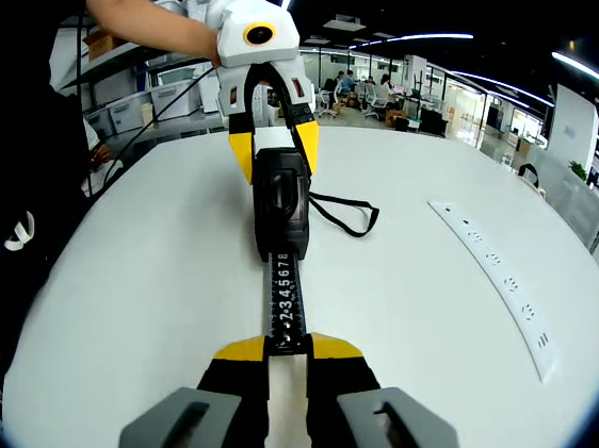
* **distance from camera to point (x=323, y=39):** 4.55 metres.
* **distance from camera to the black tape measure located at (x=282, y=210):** 0.17 metres.
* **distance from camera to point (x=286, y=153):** 0.17 metres.
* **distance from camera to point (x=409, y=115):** 3.91 metres.
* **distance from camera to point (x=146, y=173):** 0.38 metres.
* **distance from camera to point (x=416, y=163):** 0.43 metres.
